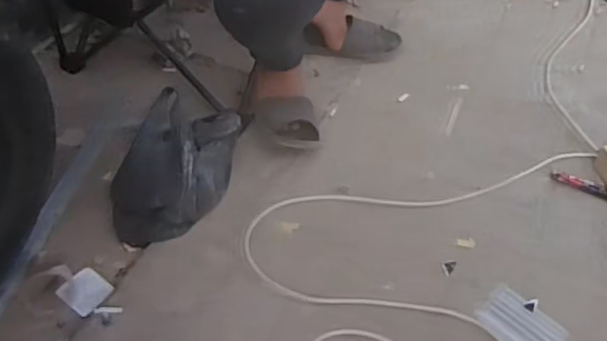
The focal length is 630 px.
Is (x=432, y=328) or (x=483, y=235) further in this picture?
(x=483, y=235)

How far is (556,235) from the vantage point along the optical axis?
1.059 meters

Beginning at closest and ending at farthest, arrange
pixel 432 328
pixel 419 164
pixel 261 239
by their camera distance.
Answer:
pixel 432 328, pixel 261 239, pixel 419 164

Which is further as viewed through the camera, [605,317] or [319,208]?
[319,208]

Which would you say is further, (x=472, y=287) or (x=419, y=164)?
(x=419, y=164)

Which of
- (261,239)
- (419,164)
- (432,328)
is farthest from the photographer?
(419,164)

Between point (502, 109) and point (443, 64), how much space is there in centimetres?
18.3

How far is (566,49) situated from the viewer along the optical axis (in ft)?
4.724

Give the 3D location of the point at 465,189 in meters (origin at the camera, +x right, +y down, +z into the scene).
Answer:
(0.300, 0.036, 1.143)

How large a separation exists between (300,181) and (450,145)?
30.5 cm

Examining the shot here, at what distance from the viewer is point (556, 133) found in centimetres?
121.4

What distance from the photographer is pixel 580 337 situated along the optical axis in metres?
0.925

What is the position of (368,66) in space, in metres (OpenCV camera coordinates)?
(0.143, -0.228, 1.365)

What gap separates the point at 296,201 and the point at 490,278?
35.8cm

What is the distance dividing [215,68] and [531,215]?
73.0 centimetres

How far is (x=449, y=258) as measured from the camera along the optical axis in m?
1.024

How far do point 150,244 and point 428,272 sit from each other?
451 mm

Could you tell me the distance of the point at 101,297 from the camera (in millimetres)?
1015

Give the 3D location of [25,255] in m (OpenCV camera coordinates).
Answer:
(-0.433, 0.132, 1.032)

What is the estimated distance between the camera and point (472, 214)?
110.0 centimetres

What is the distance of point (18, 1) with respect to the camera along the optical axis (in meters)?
1.259

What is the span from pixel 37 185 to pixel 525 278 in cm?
75.5

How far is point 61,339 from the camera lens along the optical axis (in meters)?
0.979
